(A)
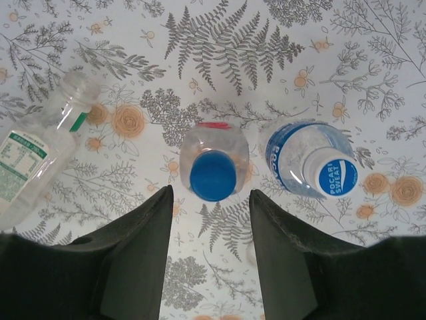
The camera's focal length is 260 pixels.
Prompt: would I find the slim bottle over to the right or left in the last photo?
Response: left

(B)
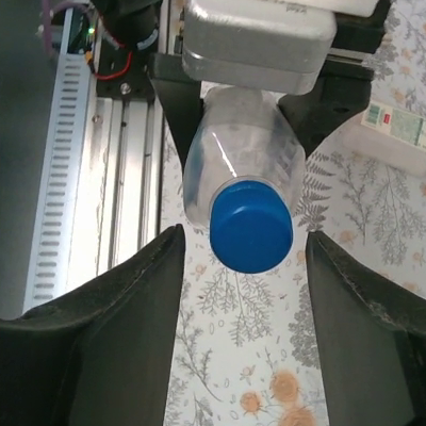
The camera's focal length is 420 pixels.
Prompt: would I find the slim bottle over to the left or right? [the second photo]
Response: right

